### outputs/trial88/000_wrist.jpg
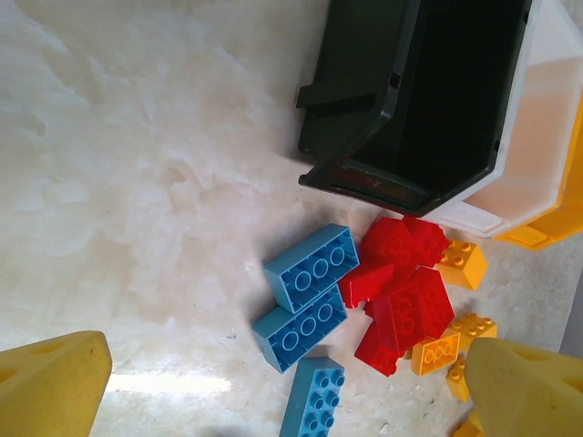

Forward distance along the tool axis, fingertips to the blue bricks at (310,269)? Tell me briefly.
Still 13.1 centimetres.
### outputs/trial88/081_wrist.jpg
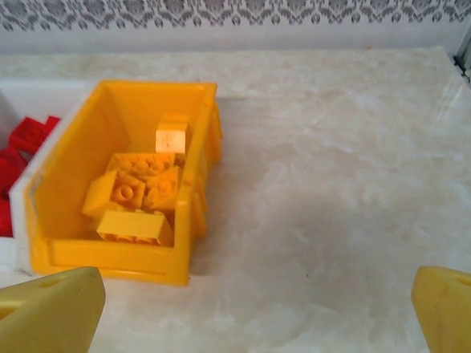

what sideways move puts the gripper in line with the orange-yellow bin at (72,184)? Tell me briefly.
15.6 centimetres left, more or less.
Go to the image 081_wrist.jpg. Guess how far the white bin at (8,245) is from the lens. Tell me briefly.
Around 23.5 centimetres.
